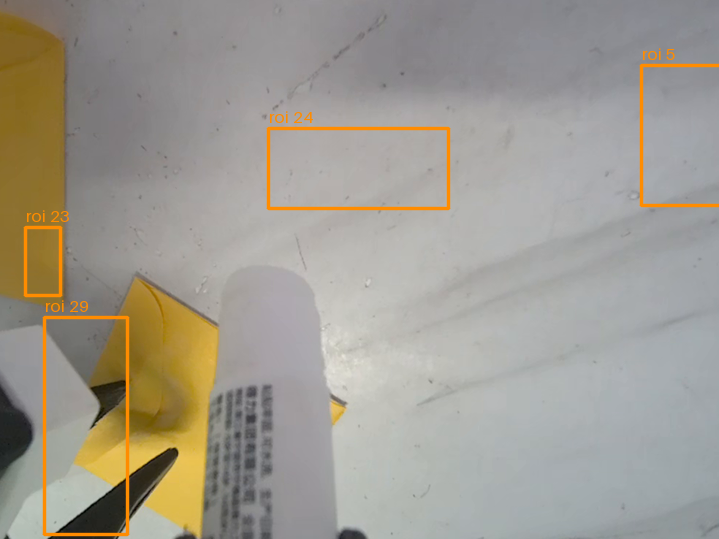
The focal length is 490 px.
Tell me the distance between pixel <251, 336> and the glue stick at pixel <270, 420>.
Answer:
17 millimeters
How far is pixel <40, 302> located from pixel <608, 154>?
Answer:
243 millimeters
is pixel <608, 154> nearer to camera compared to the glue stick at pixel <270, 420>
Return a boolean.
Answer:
false
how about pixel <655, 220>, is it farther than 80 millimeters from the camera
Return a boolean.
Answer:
true
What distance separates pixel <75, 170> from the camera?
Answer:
193 millimeters
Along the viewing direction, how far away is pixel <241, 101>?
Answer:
187 millimeters
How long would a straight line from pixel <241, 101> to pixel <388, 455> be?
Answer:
161 millimeters
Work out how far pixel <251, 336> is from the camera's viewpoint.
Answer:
96 millimeters
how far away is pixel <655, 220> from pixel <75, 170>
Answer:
228 millimeters
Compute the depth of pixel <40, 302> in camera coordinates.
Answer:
209 millimeters
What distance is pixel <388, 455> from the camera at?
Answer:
235 millimeters
